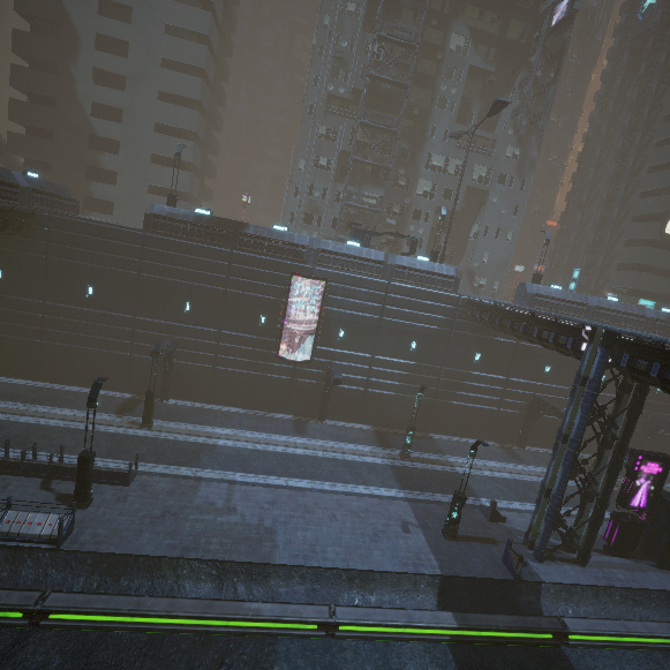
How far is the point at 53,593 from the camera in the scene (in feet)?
42.6

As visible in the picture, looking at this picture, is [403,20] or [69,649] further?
[403,20]

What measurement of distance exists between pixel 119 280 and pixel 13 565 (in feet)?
58.1

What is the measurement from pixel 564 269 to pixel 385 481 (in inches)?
1952

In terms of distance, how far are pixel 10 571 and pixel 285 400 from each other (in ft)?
59.2

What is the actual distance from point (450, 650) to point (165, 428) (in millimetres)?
19148

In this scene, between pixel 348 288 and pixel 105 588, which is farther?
pixel 348 288

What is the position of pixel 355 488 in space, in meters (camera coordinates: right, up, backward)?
(1.23, -8.94, -21.81)

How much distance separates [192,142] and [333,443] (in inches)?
1292

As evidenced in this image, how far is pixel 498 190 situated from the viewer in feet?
138

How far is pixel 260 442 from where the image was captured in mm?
24748

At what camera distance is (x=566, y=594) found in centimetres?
1755

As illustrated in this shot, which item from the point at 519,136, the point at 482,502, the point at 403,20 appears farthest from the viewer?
the point at 519,136

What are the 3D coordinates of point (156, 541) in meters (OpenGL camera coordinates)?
(-7.33, -8.46, -15.46)

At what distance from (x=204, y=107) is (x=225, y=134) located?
91.9 ft

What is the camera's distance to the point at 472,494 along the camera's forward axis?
932 inches

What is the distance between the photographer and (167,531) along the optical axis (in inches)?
634

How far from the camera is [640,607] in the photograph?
1801cm

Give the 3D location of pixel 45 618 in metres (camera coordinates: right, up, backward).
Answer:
(-9.65, -9.45, -12.67)

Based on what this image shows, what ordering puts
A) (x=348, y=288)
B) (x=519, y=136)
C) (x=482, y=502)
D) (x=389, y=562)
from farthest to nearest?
(x=519, y=136) → (x=348, y=288) → (x=482, y=502) → (x=389, y=562)

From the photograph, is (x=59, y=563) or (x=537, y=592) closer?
(x=59, y=563)

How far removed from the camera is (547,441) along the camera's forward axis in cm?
3346

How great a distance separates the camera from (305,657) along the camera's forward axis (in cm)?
1326
